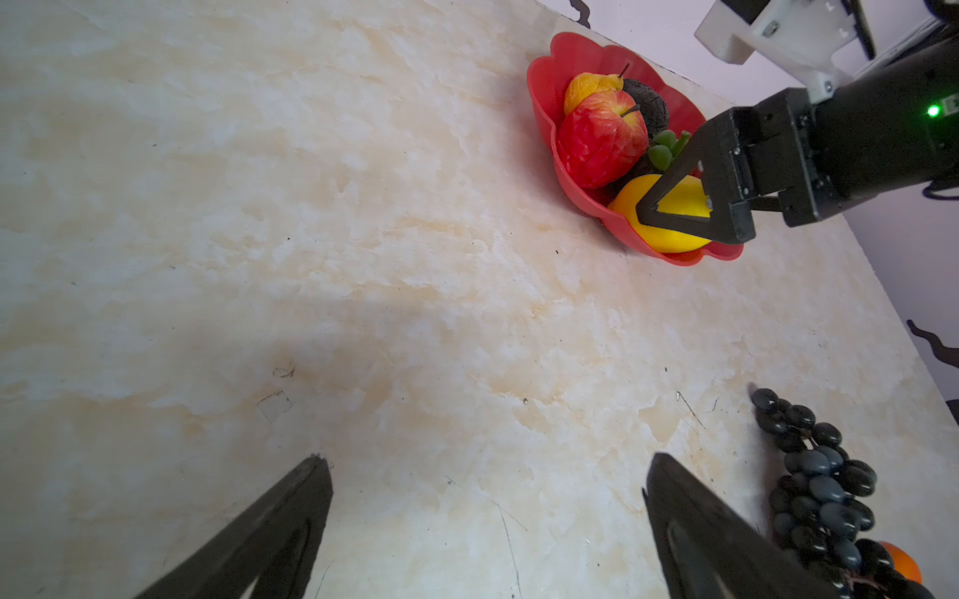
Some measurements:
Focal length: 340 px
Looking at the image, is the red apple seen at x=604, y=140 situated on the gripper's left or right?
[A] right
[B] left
A
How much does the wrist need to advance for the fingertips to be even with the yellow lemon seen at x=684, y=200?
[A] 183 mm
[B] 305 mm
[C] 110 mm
A
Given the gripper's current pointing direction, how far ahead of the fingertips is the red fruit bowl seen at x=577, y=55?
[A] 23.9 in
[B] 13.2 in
B
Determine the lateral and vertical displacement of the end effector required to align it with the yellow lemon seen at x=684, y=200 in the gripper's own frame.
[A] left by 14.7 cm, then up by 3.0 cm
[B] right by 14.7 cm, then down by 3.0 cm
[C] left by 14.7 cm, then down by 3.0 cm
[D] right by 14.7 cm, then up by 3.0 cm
D
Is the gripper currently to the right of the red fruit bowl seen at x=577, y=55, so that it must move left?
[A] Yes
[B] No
B
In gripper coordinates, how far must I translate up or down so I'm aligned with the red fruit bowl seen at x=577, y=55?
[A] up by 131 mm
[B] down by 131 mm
A
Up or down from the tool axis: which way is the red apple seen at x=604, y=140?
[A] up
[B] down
A
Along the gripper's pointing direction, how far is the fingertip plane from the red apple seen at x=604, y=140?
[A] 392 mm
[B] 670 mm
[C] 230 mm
C
